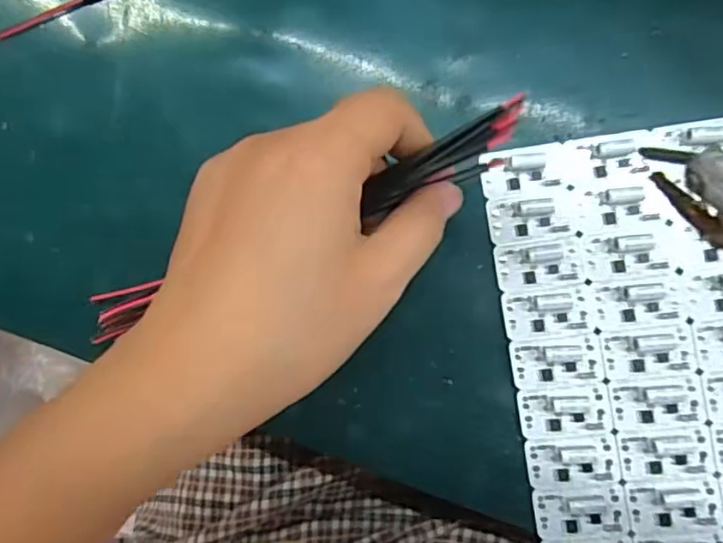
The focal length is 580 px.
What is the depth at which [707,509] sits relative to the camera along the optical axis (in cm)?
24.6

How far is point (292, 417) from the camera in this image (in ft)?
0.84

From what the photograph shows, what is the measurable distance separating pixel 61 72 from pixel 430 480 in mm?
251

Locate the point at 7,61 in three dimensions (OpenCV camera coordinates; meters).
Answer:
(-0.174, -0.103, 0.265)

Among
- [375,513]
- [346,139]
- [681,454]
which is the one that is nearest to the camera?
[346,139]

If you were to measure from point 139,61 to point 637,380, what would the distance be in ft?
0.84

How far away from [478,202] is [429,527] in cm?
18.7

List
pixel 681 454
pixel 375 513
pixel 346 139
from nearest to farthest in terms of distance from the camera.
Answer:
pixel 346 139 < pixel 681 454 < pixel 375 513

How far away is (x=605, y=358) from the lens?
0.811 ft

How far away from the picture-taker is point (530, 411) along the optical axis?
249 millimetres

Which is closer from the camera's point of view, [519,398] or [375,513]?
[519,398]

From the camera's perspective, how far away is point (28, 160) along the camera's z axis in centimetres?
26.7

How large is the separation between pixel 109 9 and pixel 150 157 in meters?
0.07

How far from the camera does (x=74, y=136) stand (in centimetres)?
26.7

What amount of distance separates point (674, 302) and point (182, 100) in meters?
0.23

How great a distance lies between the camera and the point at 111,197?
267 mm

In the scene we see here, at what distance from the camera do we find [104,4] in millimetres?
261

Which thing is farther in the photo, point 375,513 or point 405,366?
point 375,513

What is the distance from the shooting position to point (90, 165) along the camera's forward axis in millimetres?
267

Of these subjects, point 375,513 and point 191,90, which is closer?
point 191,90

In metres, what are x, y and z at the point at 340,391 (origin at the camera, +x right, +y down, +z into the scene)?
(-0.010, 0.050, 0.252)

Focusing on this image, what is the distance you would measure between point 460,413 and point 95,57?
23.2 centimetres

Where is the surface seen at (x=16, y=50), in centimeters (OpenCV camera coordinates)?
(-16.9, -10.8, 26.4)
